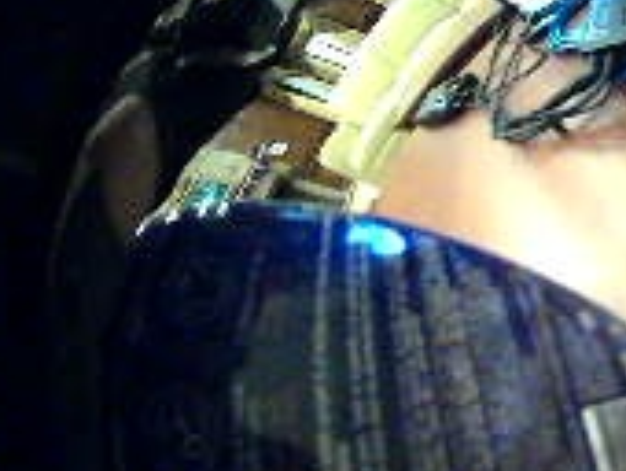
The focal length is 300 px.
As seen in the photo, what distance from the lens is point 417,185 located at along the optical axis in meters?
0.403

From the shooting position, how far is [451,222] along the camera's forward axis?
272 mm

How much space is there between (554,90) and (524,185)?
123 mm

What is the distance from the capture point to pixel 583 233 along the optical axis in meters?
0.120

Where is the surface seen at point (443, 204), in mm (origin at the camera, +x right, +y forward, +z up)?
(134, 305, 35)

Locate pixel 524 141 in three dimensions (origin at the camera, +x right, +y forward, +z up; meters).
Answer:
(0.166, 0.215, 0.093)

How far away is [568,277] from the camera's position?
11.9 cm

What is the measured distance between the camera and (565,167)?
155mm

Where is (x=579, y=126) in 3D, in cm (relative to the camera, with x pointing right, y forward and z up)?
(17.4, 15.8, 9.8)

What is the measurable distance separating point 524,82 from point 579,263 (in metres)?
0.263

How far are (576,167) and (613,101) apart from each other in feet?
0.223

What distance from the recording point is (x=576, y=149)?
0.153 meters

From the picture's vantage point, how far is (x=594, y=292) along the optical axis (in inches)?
3.90

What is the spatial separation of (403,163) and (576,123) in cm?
36.3

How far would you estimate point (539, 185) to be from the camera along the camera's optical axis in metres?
0.174

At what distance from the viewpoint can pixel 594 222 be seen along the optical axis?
0.115m
